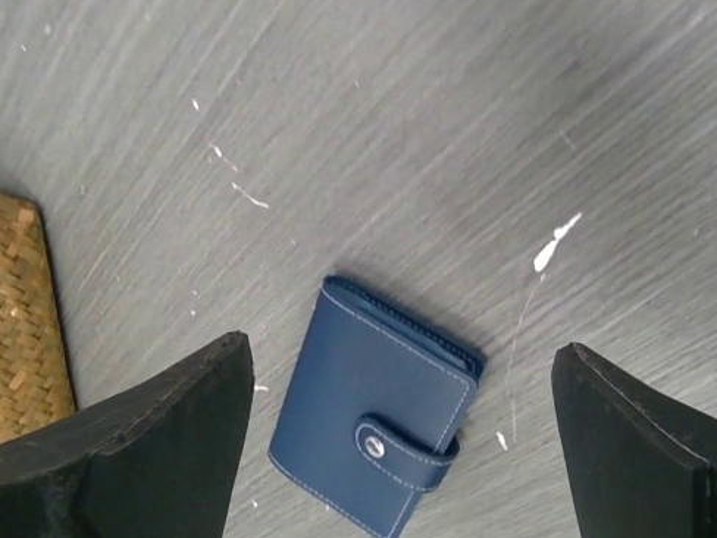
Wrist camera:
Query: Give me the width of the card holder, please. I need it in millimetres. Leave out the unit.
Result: 79
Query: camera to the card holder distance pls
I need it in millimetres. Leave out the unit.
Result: 259
